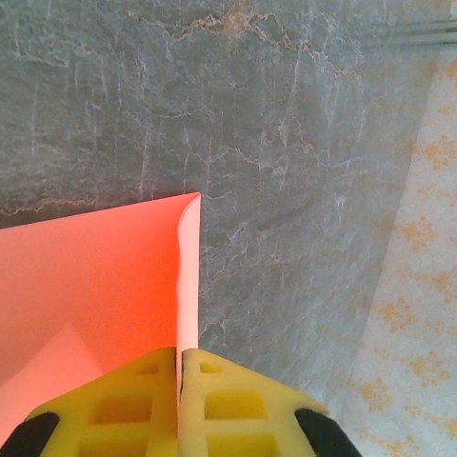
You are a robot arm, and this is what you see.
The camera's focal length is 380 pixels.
distance from fingertips to the paper at (x=26, y=311)?
Answer: 42 mm.
